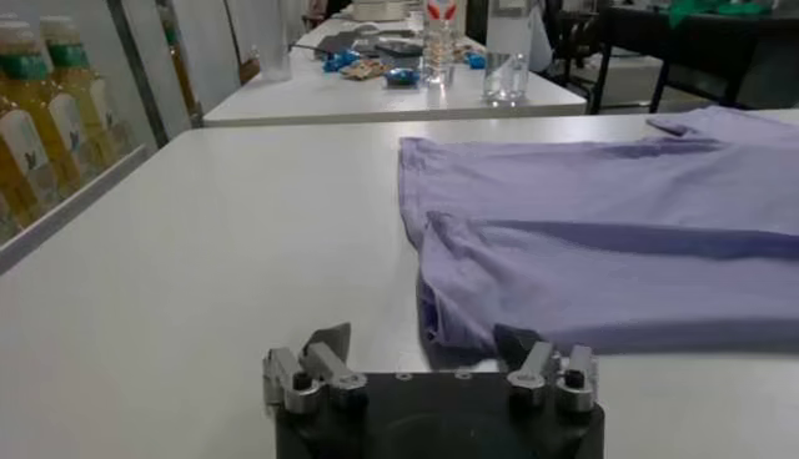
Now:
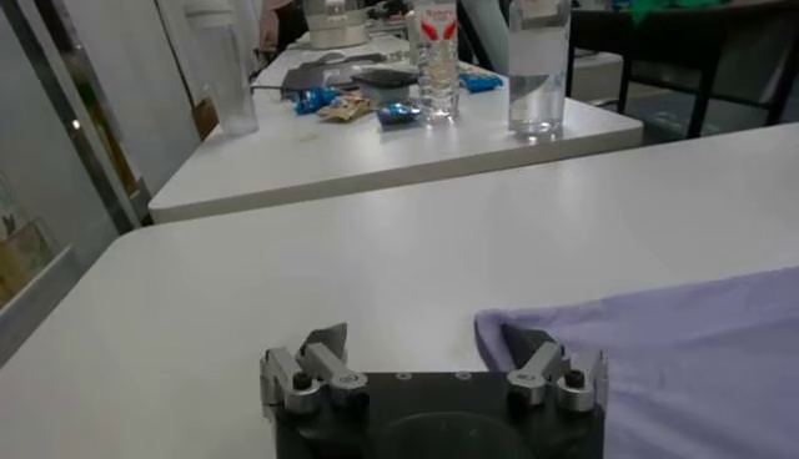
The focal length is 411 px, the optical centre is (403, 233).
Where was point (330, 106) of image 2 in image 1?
[350, 66]
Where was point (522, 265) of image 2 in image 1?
[442, 169]
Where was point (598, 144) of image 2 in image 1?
[548, 113]
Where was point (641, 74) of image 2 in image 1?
[679, 80]
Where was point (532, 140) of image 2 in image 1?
[495, 104]
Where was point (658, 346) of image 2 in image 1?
[496, 208]
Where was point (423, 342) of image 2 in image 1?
[363, 196]
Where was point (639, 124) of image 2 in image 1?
[583, 100]
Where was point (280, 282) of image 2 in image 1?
[286, 164]
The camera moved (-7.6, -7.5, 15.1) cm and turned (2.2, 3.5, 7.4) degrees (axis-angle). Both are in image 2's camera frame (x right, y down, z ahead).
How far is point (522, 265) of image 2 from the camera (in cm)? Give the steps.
Match in image 1: (442, 169)
Lens distortion: small
Corrected for the turn = (442, 169) rotated by (-2.2, -3.5, -7.4) degrees = (409, 182)
Parallax in x = 409 - 522 = -113 px
Pixels from centre = 409 - 403 = 6 px
Depth = (focal length × move right - pixels from centre × move ahead) / parallax = (411 × (-7.6) - 6 × 15.1) / (-113) = (-3123.6 - 90.6) / (-113) = -3214.2 / (-113) = 28.4 cm
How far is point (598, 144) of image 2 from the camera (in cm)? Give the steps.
Match in image 1: (548, 113)
Lens distortion: small
Corrected for the turn = (548, 113) rotated by (-2.2, -3.5, -7.4) degrees = (504, 116)
Parallax in x = 504 - 598 = -94 px
Pixels from centre = 504 - 403 = 101 px
Depth = (focal length × move right - pixels from centre × move ahead) / parallax = (411 × (-7.6) - 101 × 15.1) / (-94) = (-3123.6 - 1525.1) / (-94) = -4648.7 / (-94) = 49.5 cm
